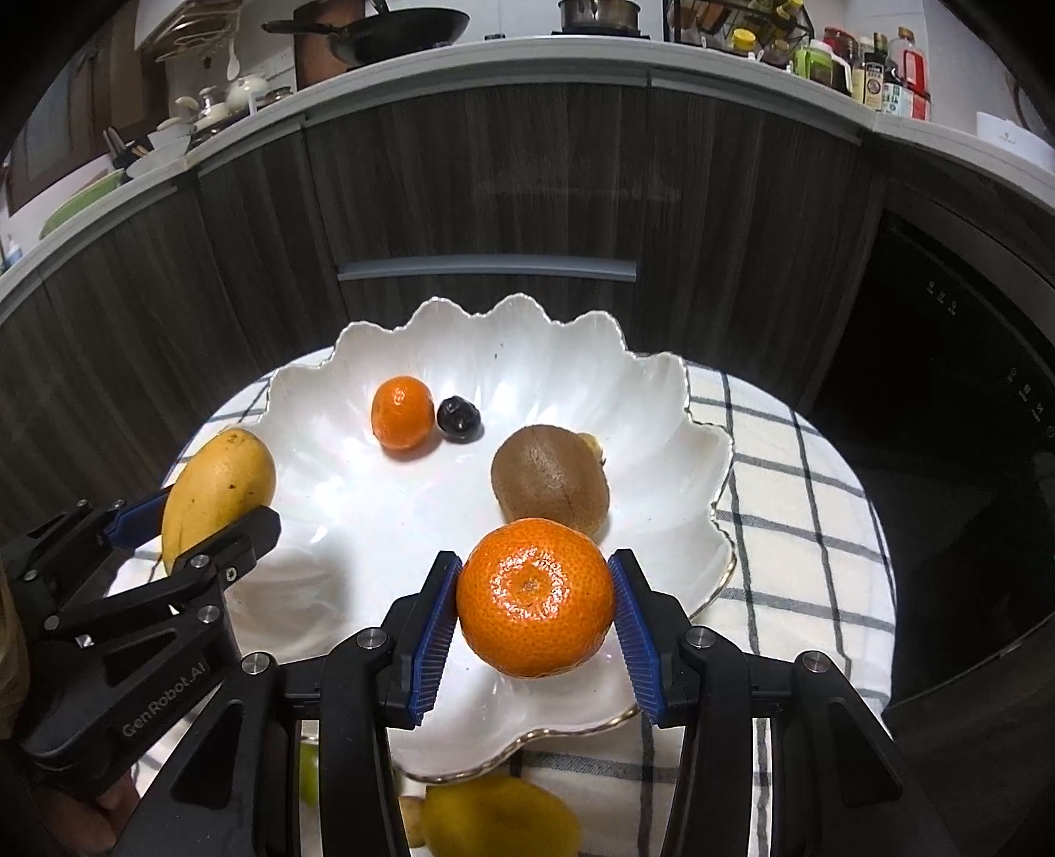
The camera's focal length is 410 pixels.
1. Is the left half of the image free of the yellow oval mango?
no
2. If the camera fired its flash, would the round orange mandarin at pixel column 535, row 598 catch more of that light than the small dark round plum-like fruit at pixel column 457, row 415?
yes
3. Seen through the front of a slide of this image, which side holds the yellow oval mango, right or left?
left
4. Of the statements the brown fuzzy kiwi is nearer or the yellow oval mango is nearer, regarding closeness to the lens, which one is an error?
the brown fuzzy kiwi is nearer
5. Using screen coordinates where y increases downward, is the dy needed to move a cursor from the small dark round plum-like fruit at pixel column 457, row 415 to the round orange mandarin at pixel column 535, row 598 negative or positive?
positive
